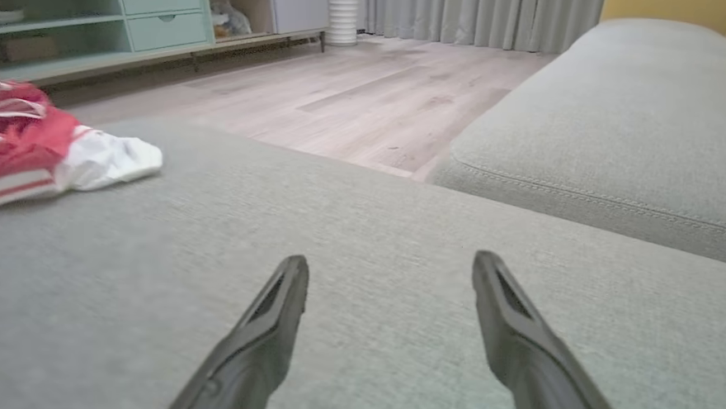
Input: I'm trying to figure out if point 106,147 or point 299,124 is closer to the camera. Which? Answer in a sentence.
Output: That would be point 106,147.
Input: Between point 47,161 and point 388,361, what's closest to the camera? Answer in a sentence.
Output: That's point 388,361.
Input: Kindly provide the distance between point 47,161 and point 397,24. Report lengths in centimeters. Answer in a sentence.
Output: The distance is about 387.9 centimetres.
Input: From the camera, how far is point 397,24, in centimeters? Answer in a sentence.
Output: I'd say 376.8 centimetres.
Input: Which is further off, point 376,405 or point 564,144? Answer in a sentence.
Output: Point 564,144 is further.
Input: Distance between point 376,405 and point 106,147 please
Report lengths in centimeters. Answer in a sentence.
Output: That's roughly 28.7 centimetres.
